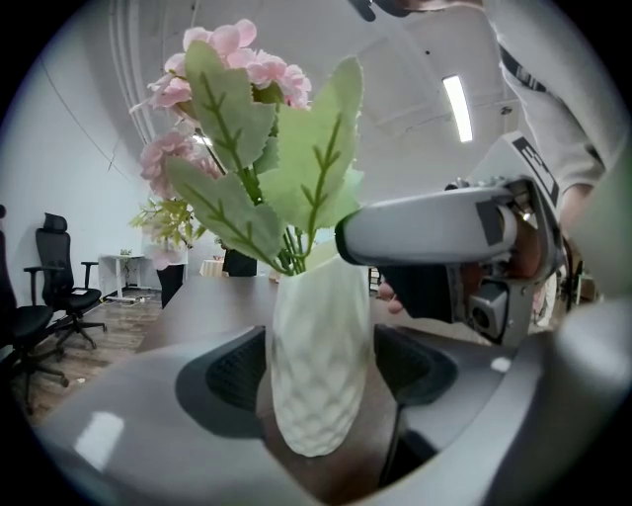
Of point (427, 150) and point (369, 121), the camera is closer to point (369, 121).
Of point (360, 121) and point (386, 148), the camera is closer to point (360, 121).
Of point (365, 141) and point (397, 187), the camera is closer to point (365, 141).
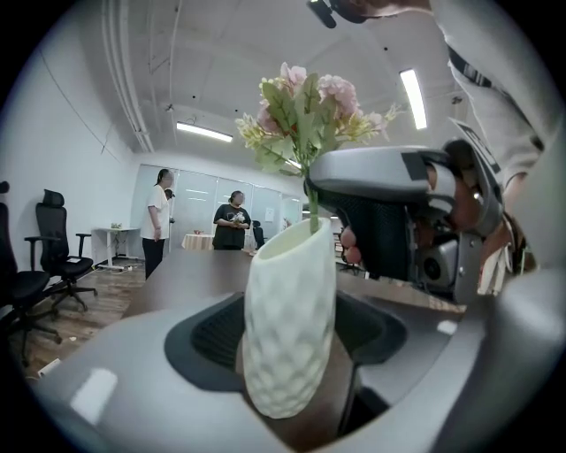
Of the vase at (291, 337) and point (305, 200), the camera is closer to the vase at (291, 337).
Of point (226, 193) and point (182, 286), the camera is closer to point (182, 286).
Of point (193, 193) and point (253, 180), the camera is closer to point (193, 193).
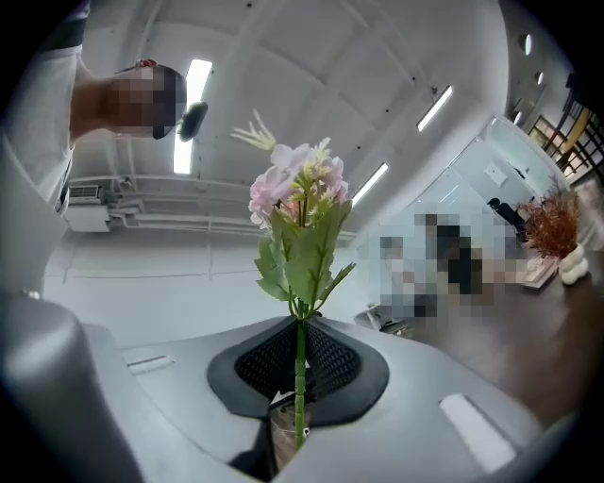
Of point (360, 313) and point (359, 262), the camera is closer to point (360, 313).
Of point (370, 201) and point (360, 172), the camera is closer to point (360, 172).
Of point (223, 141) and point (392, 141), the camera is closer to point (223, 141).
